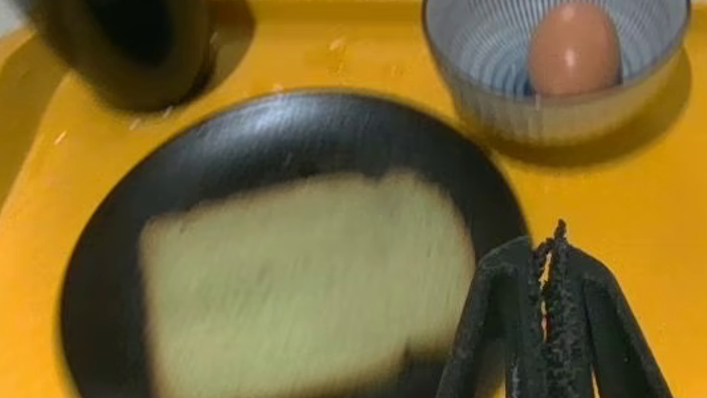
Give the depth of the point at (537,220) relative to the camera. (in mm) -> 366 mm
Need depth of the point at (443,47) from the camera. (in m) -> 0.382 m
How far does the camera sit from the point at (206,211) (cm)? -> 37.6 cm
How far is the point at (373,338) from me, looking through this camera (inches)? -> 12.6 in
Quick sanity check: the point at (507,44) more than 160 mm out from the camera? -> yep
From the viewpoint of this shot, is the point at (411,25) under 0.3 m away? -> nope
